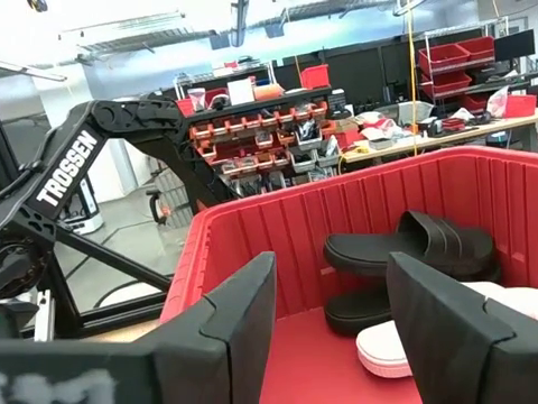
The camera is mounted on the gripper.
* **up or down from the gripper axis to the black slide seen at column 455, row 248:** down
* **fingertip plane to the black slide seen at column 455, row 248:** 32.5 cm
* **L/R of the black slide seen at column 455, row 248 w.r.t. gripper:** right
